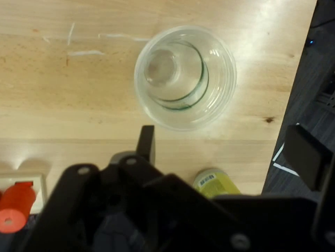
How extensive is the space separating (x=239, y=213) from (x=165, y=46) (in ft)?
0.927

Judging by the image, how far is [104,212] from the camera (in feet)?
0.378

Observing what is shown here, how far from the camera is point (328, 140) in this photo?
5.457 feet

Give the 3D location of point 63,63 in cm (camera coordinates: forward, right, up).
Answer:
(31.8, -12.6, 7.7)

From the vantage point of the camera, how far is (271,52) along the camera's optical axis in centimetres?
37.2

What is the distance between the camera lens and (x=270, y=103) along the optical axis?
406mm

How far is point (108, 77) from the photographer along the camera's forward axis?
1.104 feet

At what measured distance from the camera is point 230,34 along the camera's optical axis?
349mm

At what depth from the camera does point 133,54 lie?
13.08 inches

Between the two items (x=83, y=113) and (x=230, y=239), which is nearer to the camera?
(x=230, y=239)

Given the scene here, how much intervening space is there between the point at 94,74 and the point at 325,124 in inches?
66.51

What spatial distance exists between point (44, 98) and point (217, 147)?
26.1 centimetres

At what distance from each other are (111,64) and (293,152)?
0.824ft

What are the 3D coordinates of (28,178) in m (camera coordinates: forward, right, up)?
(0.356, -0.188, -0.071)

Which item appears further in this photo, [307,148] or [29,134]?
[29,134]

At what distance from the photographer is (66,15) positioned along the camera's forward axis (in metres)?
0.300

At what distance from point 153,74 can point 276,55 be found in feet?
0.613

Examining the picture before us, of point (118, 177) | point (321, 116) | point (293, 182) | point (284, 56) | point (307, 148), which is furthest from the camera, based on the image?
point (293, 182)

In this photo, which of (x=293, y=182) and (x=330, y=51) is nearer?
(x=330, y=51)

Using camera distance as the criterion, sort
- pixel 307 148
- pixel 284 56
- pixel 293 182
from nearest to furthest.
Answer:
pixel 307 148
pixel 284 56
pixel 293 182

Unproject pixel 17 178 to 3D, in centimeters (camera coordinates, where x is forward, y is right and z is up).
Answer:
(35.3, -20.1, -7.0)

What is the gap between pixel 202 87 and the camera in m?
0.352

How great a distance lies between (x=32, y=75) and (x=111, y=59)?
0.095 metres
